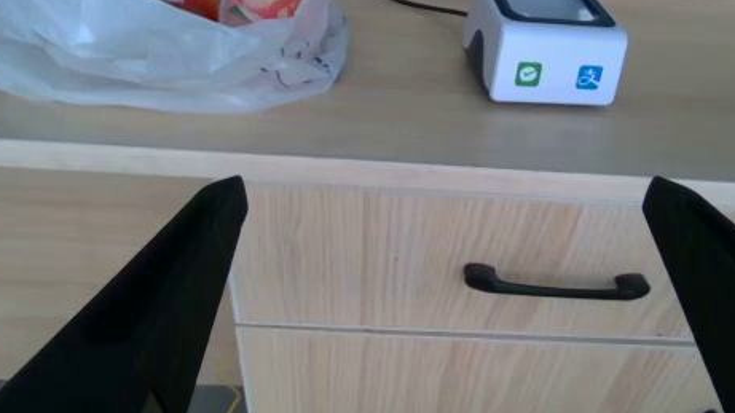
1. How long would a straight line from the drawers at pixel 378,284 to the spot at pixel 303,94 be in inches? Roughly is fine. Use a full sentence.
Taking depth into account, the drawers at pixel 378,284 and the spot at pixel 303,94 are 6in apart.
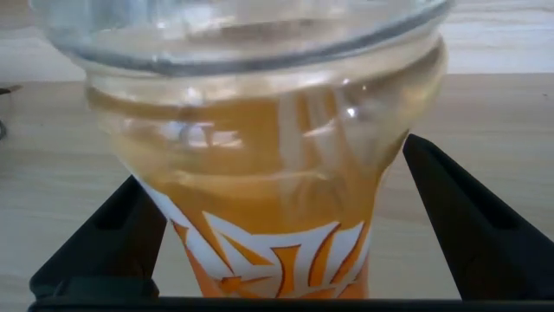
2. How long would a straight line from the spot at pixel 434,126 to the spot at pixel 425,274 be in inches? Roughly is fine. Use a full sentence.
Taking depth into account, the spot at pixel 434,126 and the spot at pixel 425,274 are 7in apart.
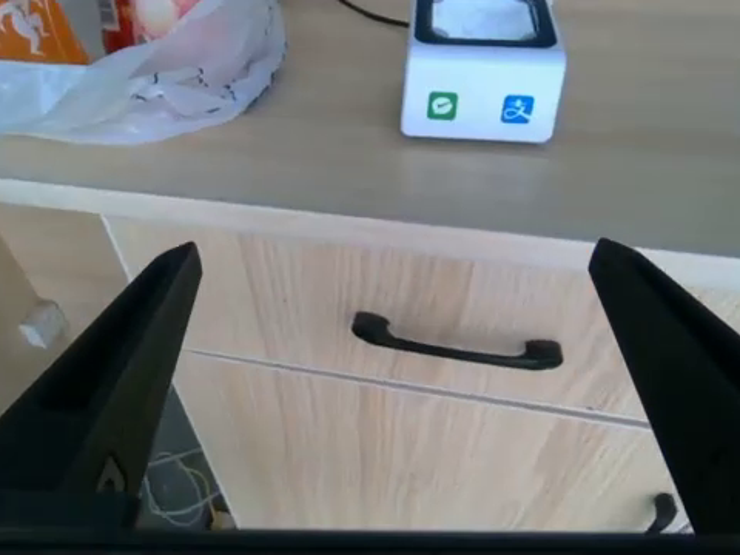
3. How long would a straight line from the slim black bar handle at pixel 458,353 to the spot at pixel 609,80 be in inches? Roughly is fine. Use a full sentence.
Taking depth into account, the slim black bar handle at pixel 458,353 and the spot at pixel 609,80 are 10in apart.
